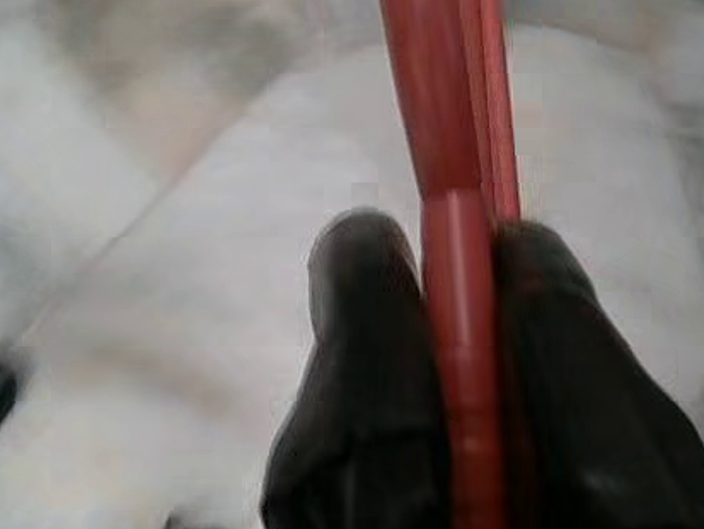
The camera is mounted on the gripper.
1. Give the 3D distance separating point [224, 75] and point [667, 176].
54.9 cm
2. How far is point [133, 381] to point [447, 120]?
65.9 cm
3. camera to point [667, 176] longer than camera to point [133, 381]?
yes
